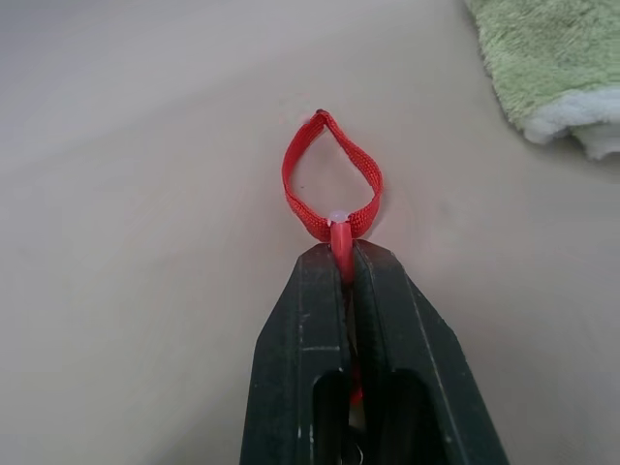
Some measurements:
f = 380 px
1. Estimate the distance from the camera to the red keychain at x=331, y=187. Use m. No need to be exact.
Approx. 0.12 m
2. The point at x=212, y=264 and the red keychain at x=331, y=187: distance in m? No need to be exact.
Approx. 0.04 m
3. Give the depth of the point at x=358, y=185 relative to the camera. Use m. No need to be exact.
Approx. 0.12 m
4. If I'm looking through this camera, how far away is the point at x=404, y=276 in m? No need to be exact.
Approx. 0.07 m
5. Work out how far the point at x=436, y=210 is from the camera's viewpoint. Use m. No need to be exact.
Approx. 0.11 m
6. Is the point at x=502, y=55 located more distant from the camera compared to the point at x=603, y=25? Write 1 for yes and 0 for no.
1
